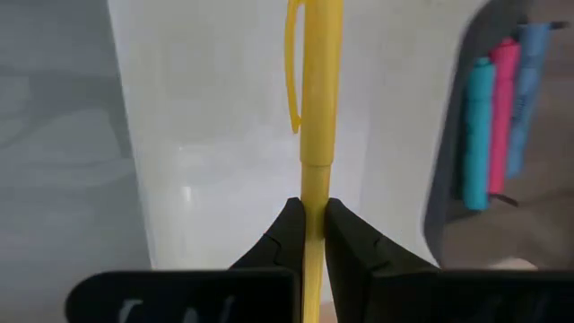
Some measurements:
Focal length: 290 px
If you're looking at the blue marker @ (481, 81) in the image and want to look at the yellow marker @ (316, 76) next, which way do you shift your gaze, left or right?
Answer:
left
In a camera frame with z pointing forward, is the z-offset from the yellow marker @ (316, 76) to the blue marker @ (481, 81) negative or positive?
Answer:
positive
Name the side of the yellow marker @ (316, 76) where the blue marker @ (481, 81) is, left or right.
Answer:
right
